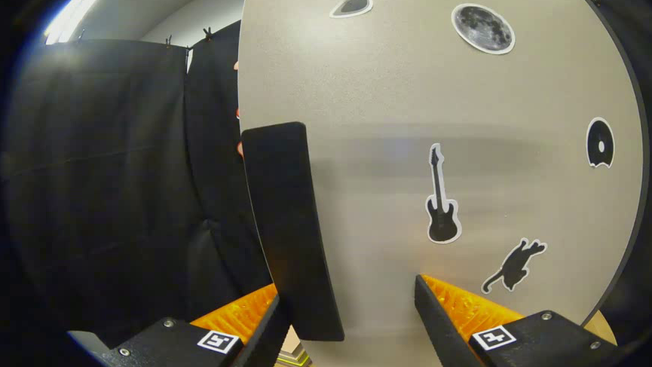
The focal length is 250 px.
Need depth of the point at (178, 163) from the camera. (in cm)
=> around 86.4 cm
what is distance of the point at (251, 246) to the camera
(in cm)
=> around 86.7 cm
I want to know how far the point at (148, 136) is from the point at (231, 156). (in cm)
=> around 37.6 cm
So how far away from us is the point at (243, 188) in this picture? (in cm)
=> around 83.8 cm
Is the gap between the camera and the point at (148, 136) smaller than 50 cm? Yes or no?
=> no
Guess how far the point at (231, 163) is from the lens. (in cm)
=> around 84.2 cm
